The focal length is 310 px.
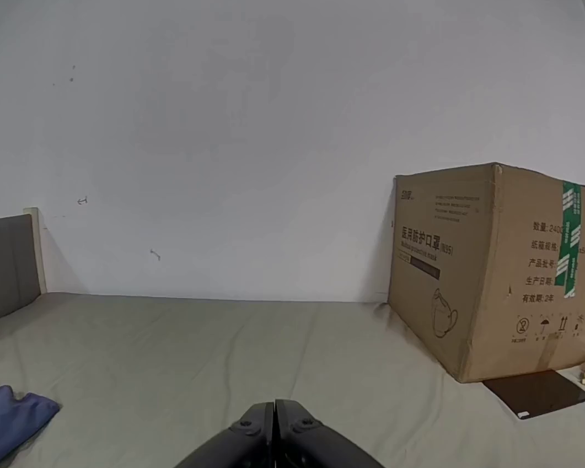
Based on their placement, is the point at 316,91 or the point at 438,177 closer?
the point at 438,177

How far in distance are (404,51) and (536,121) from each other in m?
0.706

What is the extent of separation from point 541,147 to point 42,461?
190.9 centimetres

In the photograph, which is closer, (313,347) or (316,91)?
(313,347)

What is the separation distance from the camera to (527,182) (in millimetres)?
549

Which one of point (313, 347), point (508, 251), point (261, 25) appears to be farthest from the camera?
point (261, 25)

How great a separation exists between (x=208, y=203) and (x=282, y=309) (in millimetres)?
467

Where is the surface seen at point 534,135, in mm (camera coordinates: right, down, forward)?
(1102, -482, 1126)

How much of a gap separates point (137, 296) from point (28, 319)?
1.438ft

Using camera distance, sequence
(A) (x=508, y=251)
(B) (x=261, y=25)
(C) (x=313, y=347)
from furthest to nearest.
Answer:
(B) (x=261, y=25), (C) (x=313, y=347), (A) (x=508, y=251)

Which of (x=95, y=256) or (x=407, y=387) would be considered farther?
(x=95, y=256)

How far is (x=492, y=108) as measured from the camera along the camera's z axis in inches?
43.64

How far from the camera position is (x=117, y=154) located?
1080mm

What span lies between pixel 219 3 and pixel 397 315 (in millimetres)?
1373

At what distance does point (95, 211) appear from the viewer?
109.8cm

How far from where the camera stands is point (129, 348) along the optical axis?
2.291 feet

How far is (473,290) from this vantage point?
2.001 feet

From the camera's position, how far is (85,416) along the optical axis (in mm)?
416

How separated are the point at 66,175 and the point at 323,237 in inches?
42.57

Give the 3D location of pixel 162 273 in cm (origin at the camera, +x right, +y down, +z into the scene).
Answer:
(-50.3, 14.5, 114.3)

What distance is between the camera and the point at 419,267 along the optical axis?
0.905 metres

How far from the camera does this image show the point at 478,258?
60.3cm

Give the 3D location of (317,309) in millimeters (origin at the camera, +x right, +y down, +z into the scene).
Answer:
(88, 263, 1073)
